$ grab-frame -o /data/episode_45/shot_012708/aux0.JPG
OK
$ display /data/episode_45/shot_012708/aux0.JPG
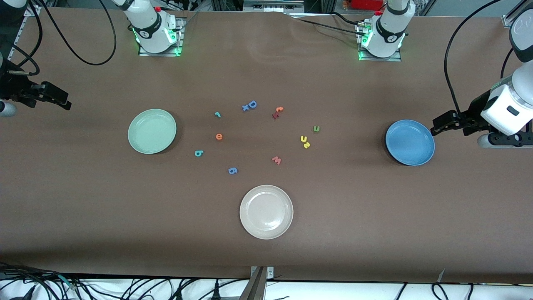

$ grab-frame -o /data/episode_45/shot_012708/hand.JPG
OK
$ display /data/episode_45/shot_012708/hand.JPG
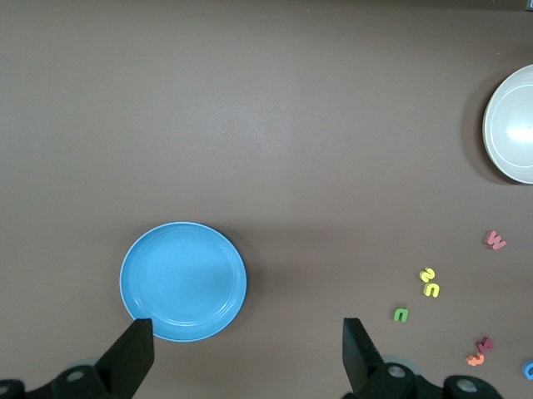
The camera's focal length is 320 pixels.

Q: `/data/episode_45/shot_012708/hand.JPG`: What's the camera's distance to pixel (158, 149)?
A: 20.0 inches
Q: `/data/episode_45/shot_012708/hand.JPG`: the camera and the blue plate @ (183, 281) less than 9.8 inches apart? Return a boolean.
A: false
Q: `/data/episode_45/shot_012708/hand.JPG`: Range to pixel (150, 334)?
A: 5.9 inches
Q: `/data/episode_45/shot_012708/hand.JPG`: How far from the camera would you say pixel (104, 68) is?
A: 19.2 inches
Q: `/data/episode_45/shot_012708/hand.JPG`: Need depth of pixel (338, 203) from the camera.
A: 21.3 inches
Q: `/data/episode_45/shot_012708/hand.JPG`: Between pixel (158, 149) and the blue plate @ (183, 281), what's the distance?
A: 8.6 inches
